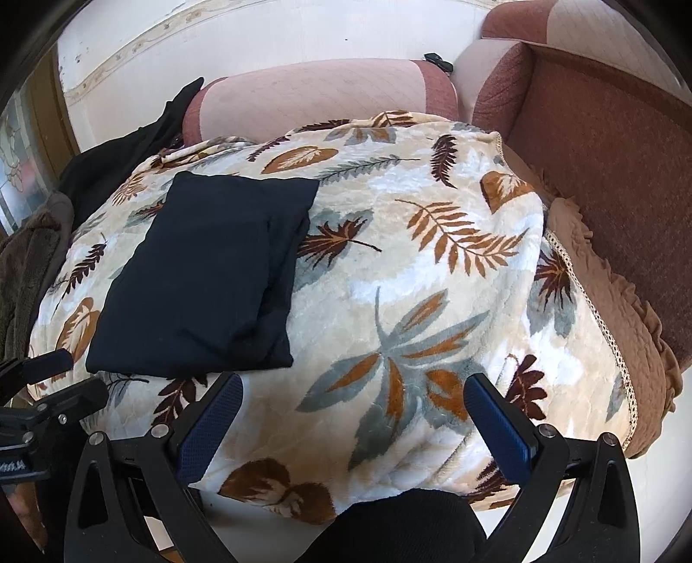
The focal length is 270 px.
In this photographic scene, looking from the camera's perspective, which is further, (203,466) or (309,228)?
(309,228)

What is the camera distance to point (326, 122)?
1.670ft

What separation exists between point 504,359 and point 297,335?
0.160 m

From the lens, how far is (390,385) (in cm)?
17.5

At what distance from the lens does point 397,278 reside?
0.767 ft

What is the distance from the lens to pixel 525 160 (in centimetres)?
45.8

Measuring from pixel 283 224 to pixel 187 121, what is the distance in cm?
59.0

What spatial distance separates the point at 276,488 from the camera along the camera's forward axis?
14.5cm

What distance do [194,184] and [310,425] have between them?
35.0 centimetres

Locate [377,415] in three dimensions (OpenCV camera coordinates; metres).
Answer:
(0.019, 0.081, 0.165)

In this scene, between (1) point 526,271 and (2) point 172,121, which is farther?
(2) point 172,121

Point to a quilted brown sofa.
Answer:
(606, 152)

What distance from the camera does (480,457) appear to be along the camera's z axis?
141mm

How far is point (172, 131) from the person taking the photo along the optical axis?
0.504 m

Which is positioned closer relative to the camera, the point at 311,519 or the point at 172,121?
the point at 311,519

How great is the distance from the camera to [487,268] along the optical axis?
232mm

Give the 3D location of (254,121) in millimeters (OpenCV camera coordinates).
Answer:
(-230, -417, 511)

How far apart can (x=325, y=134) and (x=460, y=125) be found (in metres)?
0.289
